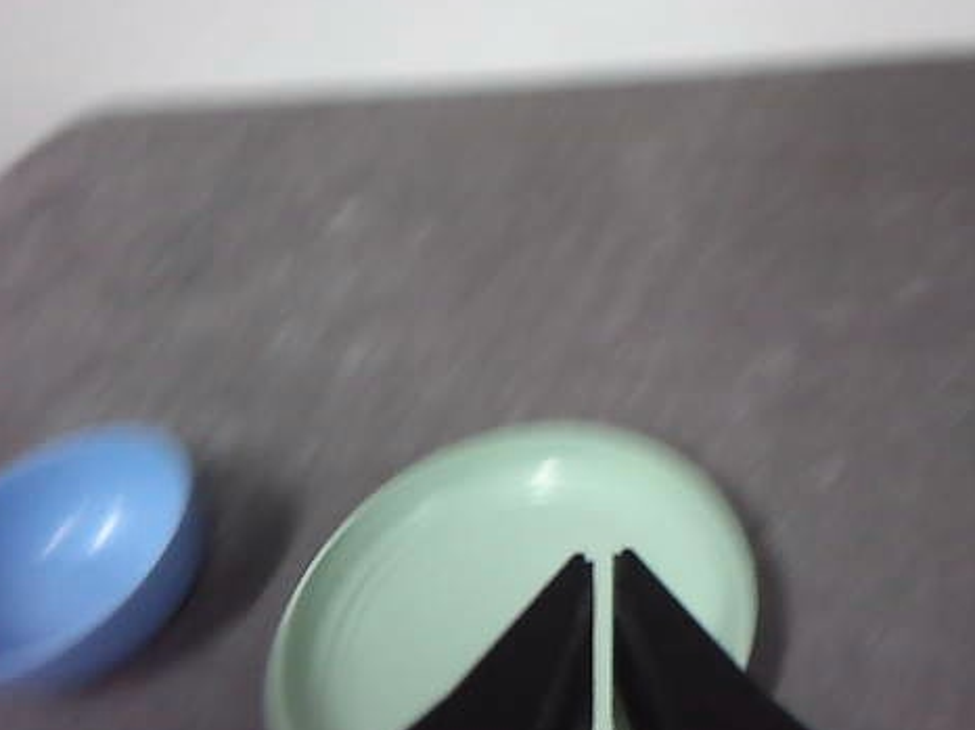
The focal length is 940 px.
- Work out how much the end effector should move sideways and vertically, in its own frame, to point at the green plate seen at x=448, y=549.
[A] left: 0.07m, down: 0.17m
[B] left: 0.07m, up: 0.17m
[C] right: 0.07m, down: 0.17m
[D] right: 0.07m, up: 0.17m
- A
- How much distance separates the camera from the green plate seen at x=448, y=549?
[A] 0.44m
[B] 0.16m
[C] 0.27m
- A
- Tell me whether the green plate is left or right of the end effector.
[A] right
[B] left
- B
